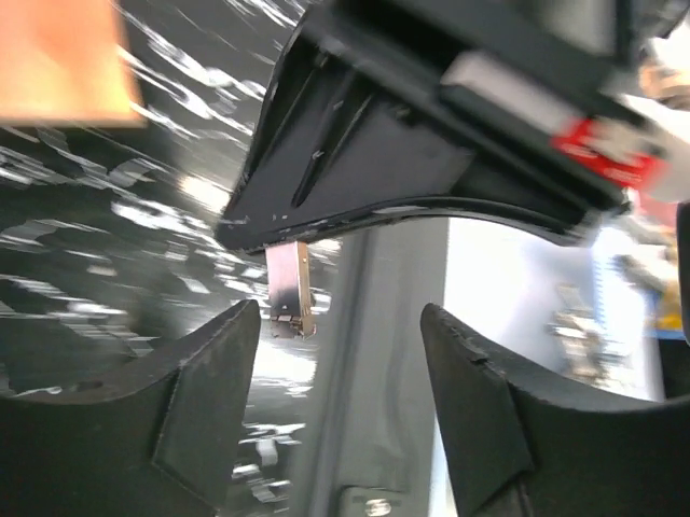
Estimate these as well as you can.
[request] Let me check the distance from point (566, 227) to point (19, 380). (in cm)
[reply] 35.2 cm.
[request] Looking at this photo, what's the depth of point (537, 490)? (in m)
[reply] 0.066 m.
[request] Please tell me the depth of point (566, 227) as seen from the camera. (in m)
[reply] 0.097 m.
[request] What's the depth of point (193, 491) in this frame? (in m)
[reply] 0.091 m.
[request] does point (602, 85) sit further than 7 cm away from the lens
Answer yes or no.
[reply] Yes.
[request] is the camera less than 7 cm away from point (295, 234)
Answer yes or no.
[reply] No.
